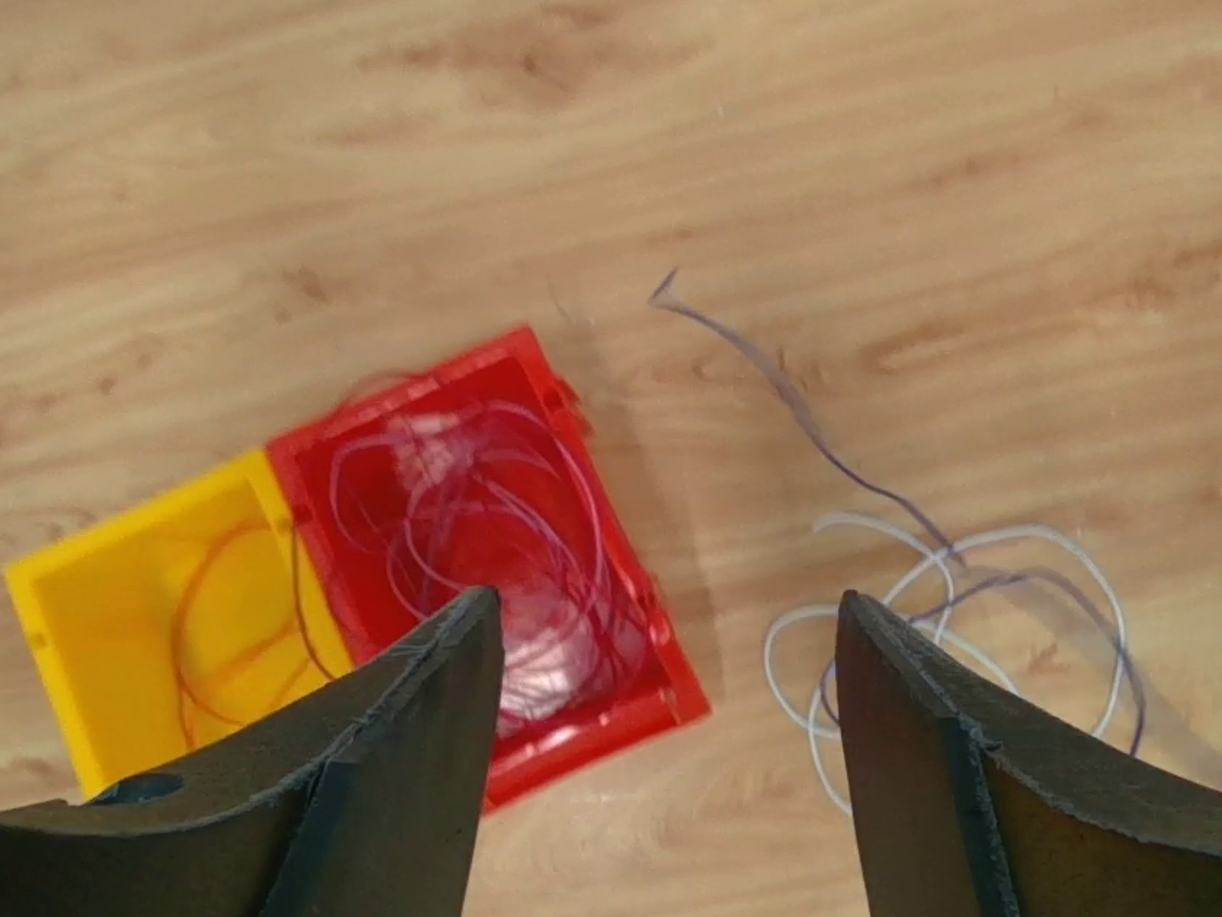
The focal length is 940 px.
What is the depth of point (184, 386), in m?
0.470
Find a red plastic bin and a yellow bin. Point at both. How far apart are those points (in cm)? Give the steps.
Red plastic bin: pixel (503, 375), depth ≈ 38.6 cm
Yellow bin: pixel (155, 600), depth ≈ 45.3 cm
Offset across the image ≈ 20.7 cm
Depth offset = 45.3 - 38.6 = 6.7 cm
Straight-line distance = sqrt(offset across the image^2 + depth offset^2) = sqrt(20.7^2 + 6.7^2) = 21.8 cm
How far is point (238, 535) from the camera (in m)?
0.455
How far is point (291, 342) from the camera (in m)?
0.470
